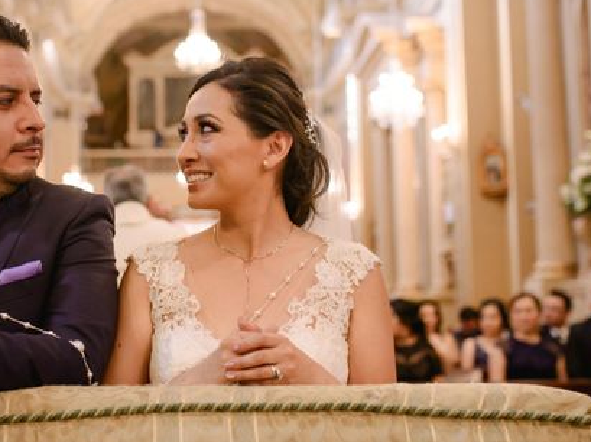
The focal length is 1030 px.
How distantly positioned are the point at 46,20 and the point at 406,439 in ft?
61.1

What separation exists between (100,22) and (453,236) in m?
16.1

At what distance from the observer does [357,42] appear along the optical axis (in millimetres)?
18341

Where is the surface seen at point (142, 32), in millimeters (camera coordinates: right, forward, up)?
(-4951, 33028, 6099)

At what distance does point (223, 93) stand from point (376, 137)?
16.5 meters

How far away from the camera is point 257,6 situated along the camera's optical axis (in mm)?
26960

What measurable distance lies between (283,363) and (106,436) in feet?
1.81

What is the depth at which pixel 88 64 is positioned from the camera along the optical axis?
2782cm

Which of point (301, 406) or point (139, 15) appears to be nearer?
point (301, 406)

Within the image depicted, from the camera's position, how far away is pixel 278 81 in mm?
2637

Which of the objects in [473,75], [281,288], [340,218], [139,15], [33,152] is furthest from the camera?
[139,15]

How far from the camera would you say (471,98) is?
459 inches

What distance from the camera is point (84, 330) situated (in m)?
1.99

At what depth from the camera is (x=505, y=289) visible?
1163 centimetres

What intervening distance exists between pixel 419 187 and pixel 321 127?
13.3 metres

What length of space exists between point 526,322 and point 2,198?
552cm

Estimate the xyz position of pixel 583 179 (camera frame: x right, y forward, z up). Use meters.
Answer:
(2.10, 7.67, 0.30)

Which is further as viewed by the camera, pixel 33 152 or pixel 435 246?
pixel 435 246

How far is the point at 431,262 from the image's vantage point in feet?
50.4

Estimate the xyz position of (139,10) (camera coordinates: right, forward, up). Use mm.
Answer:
(-4179, 27341, 5635)

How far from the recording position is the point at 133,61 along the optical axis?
33.4 metres

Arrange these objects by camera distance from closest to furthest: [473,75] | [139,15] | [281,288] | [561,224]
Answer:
[281,288] → [561,224] → [473,75] → [139,15]

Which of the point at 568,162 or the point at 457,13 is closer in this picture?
the point at 568,162
